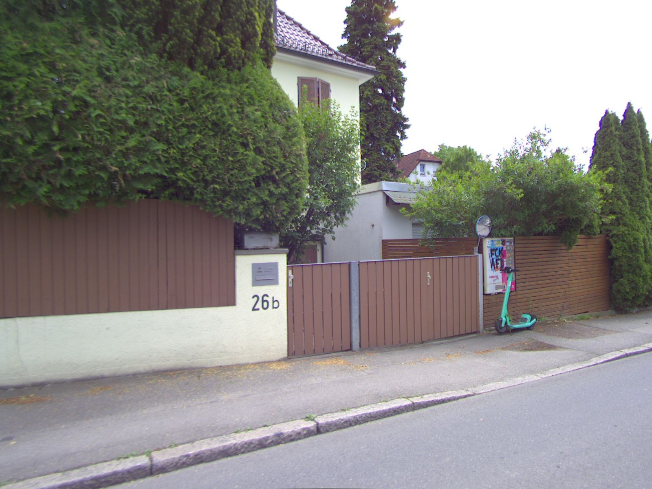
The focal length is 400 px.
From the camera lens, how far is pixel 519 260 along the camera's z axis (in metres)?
8.69

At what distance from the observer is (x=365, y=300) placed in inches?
244

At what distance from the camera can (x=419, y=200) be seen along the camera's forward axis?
29.9 feet

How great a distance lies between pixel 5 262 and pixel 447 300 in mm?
6243

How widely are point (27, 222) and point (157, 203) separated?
4.04ft

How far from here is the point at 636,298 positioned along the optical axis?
10.8 m

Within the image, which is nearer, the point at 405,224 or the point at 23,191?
the point at 23,191

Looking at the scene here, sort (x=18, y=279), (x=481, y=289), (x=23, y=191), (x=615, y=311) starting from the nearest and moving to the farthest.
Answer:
(x=23, y=191) → (x=18, y=279) → (x=481, y=289) → (x=615, y=311)

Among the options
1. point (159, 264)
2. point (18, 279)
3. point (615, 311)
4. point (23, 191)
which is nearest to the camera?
point (23, 191)

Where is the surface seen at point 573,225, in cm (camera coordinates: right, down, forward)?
(542, -39, 872)

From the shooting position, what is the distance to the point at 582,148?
8.66 metres

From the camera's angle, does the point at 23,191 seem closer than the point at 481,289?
Yes

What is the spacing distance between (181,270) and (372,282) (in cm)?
281

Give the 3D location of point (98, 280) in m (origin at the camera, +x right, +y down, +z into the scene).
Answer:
(-2.46, 0.37, 4.35)

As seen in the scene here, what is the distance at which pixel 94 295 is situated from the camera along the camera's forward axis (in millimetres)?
4323

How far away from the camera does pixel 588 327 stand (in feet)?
25.9

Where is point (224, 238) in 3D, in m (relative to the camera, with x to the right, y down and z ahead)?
(-1.27, -0.07, 5.00)

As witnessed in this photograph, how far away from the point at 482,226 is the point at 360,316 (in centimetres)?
305

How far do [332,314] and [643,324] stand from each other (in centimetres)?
689

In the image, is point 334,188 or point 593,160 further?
point 593,160

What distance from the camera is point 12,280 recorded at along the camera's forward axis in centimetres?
396

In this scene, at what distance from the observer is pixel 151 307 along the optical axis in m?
4.57

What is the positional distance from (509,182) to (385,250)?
327 cm
